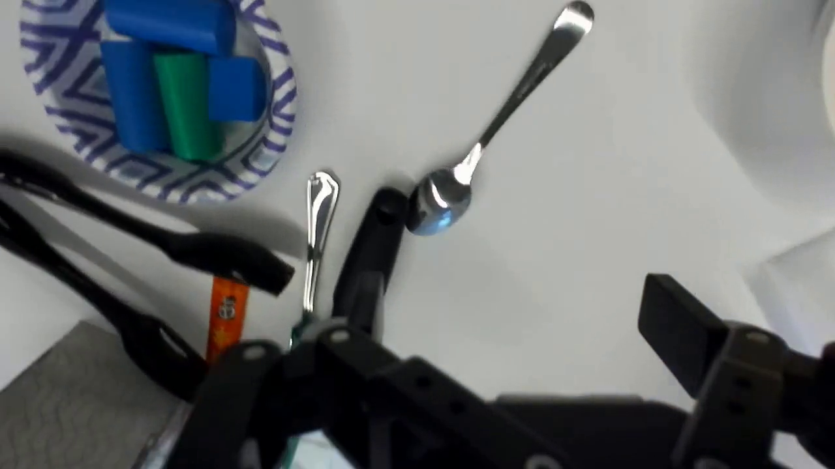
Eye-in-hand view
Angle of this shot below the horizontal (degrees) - 62°
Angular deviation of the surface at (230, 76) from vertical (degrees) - 75°
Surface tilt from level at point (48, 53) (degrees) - 44°
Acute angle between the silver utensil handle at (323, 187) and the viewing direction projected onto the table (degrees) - 8°
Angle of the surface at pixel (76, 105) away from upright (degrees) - 38°
